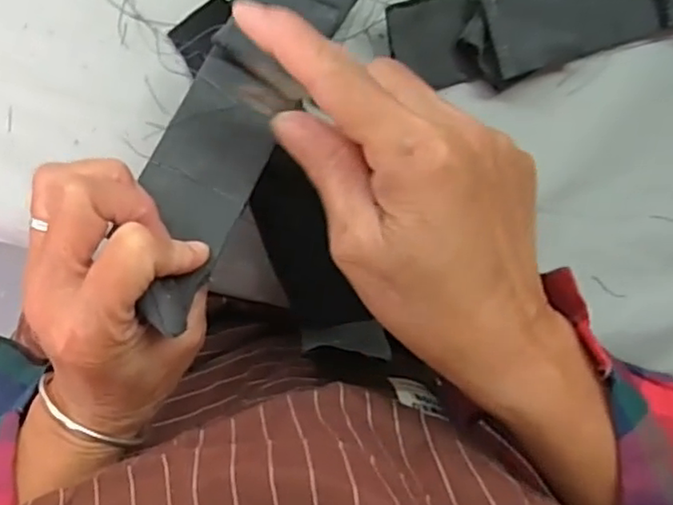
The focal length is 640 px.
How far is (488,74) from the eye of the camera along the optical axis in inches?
13.87

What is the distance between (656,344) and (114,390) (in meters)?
0.30

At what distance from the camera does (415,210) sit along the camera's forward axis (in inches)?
8.37

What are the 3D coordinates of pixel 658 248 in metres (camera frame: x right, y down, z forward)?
(0.179, -0.002, 0.391)

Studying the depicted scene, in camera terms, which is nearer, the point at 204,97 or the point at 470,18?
the point at 204,97

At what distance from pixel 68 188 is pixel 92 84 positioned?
124 millimetres

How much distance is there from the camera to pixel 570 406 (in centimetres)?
23.5

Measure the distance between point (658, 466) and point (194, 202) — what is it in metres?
0.20

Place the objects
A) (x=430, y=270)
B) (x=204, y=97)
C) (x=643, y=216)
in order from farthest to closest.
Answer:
1. (x=643, y=216)
2. (x=204, y=97)
3. (x=430, y=270)

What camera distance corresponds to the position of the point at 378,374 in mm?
351

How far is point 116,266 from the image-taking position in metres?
0.22

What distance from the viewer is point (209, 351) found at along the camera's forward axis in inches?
14.28

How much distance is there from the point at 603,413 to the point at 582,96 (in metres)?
0.20

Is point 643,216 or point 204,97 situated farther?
point 643,216

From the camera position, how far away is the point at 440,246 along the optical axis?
0.21 m

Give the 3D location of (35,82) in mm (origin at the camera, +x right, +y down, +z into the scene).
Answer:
(-155, -87, 314)

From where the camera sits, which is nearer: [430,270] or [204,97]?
[430,270]

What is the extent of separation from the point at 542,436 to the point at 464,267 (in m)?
0.07

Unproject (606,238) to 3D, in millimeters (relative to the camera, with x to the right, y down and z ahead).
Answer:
(148, -7, 384)

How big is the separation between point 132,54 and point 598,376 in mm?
259

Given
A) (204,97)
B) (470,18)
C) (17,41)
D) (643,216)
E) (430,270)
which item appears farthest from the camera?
(643,216)

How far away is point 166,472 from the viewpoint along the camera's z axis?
195 mm

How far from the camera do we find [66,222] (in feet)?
0.72
